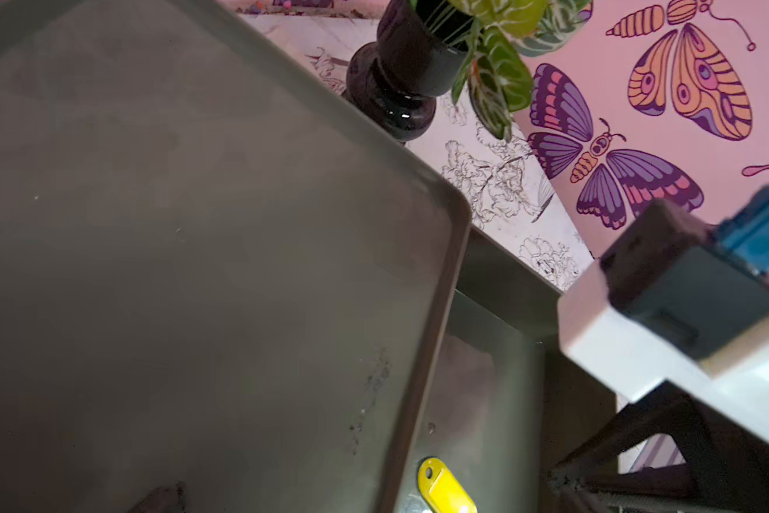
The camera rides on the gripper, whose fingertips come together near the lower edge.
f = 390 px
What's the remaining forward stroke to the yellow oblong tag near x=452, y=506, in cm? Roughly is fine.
9
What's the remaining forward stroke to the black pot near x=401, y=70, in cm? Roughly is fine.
34
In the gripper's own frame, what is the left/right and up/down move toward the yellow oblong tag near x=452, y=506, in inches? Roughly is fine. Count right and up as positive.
(2, -5)
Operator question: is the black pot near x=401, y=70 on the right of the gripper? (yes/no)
Yes.
